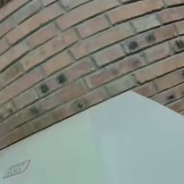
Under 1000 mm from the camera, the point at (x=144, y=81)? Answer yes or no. Yes
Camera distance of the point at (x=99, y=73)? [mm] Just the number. 542
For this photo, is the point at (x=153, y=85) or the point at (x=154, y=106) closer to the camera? point at (x=154, y=106)
